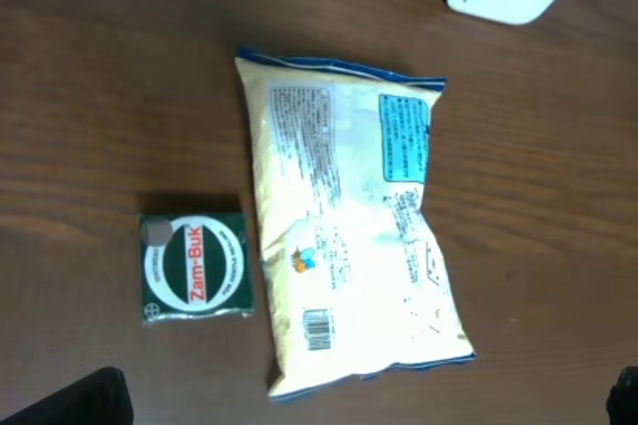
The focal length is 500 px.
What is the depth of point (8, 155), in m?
0.292
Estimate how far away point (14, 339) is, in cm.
27.8
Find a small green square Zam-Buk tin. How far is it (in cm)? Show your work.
Pixel: (195, 244)
Edges: (141, 269), (247, 264)
Size in the image = sqrt((247 - 141)**2 + (269 - 264)**2) = 106 px
Actual size ~ 6.0 cm
Depth = focal length * actual size / size in the image = 500 * 6.0 / 106 = 28.3 cm
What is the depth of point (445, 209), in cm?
38.6
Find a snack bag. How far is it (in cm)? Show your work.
Pixel: (366, 320)
Edges: (340, 63), (372, 373)
Size in the image = sqrt((372 - 340)**2 + (373 - 63)**2) = 312 px
Actual size ~ 19.5 cm
Depth = focal length * actual size / size in the image = 500 * 19.5 / 312 = 31.2 cm
